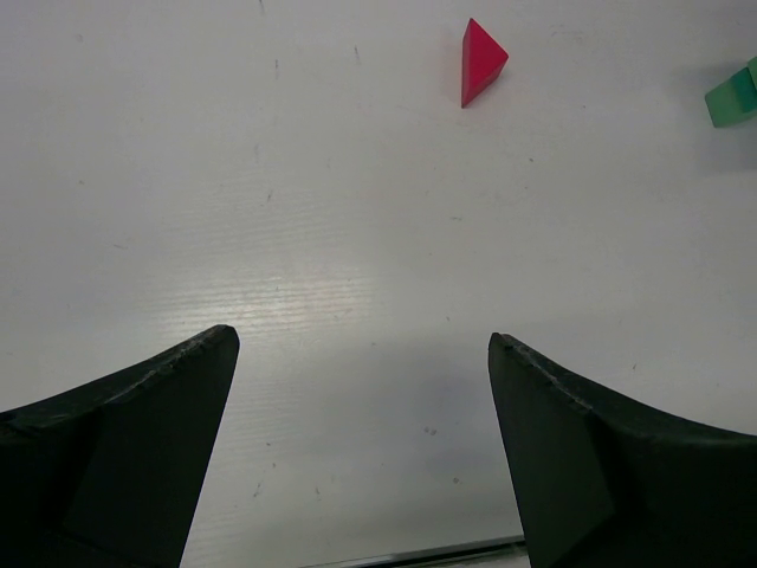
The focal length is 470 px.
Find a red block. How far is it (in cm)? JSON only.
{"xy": [485, 59], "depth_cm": 34.0}
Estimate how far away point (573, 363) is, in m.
0.351
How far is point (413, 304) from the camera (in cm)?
34.9
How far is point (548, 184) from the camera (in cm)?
36.3
